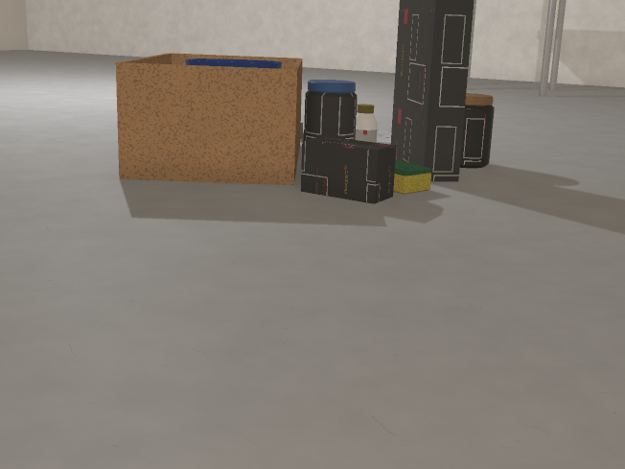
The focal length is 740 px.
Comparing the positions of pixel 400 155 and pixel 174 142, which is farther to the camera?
pixel 400 155

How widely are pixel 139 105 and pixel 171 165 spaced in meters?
0.097

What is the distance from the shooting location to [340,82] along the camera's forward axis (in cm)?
109.5

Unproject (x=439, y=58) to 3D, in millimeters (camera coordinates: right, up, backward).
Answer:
(193, 268, -1112)

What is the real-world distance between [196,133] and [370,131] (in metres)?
0.337

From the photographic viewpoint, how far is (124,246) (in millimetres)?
782

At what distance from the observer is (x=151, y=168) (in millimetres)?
1097

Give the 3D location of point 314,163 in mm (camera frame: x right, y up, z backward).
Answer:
(3, 100, -1041)

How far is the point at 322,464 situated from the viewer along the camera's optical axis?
408 millimetres

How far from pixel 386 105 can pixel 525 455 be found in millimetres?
1924

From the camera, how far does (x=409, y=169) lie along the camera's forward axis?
1.082 metres

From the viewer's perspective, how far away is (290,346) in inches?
21.81

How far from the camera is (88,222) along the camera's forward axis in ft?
2.847

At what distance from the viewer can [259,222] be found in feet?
2.934

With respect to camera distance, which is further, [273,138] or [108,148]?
[108,148]

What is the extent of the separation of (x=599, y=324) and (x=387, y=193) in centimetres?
45.9

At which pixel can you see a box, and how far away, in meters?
(432, 77), 1.118 meters
